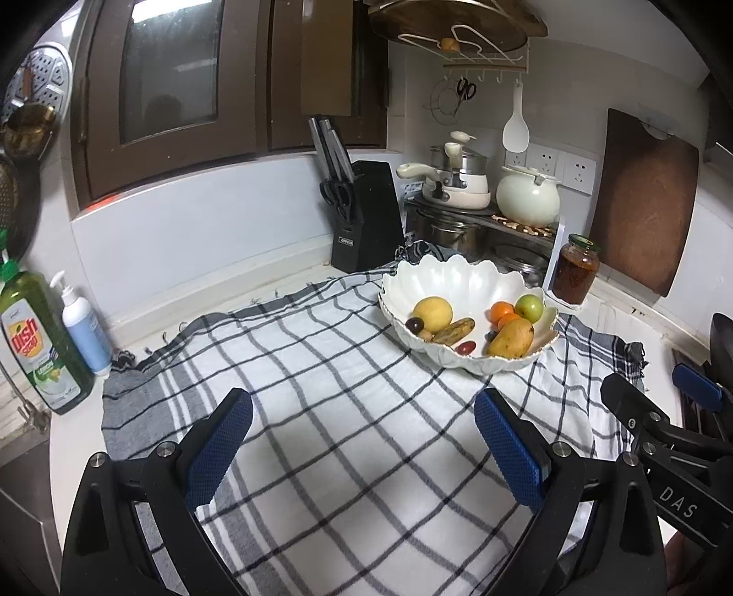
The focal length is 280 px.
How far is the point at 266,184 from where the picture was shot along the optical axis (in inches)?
18.78

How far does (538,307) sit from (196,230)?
1.931 feet

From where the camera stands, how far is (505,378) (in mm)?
348

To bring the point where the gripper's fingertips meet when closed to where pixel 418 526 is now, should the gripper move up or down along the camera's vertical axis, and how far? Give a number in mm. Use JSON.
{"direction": "down", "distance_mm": 160}

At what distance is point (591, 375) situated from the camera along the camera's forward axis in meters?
0.34

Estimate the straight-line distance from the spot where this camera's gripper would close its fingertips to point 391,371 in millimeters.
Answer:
243

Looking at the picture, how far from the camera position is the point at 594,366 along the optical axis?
34.5 cm

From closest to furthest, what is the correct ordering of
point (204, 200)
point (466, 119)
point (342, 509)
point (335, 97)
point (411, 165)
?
1. point (342, 509)
2. point (204, 200)
3. point (411, 165)
4. point (335, 97)
5. point (466, 119)

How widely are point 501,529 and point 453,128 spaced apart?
2.715 ft

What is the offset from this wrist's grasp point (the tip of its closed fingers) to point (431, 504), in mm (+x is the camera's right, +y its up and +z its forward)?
(65, -148, 85)

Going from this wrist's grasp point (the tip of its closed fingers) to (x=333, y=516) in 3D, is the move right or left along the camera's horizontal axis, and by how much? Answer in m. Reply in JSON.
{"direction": "left", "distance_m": 0.027}

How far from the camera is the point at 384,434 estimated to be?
0.29m

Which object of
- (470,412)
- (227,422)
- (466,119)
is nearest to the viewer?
(227,422)

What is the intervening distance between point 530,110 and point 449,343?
0.66 m

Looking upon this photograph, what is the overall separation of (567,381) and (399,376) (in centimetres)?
26.3

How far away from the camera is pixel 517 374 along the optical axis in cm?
35.4

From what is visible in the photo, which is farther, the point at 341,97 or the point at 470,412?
the point at 341,97

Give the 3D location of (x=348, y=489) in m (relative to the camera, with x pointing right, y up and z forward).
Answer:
(-0.014, -0.171, 0.232)

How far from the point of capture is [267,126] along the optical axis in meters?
0.47

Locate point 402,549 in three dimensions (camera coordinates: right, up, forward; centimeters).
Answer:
(3.5, -20.8, 17.9)

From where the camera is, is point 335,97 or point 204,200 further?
point 335,97

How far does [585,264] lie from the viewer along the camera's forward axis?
0.45m

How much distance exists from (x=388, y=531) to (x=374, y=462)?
3.00 inches

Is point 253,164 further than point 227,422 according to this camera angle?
Yes

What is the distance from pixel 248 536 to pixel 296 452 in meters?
0.11

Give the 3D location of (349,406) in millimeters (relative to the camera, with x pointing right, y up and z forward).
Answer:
(-16, -112, 319)

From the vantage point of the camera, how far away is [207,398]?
1.029 feet
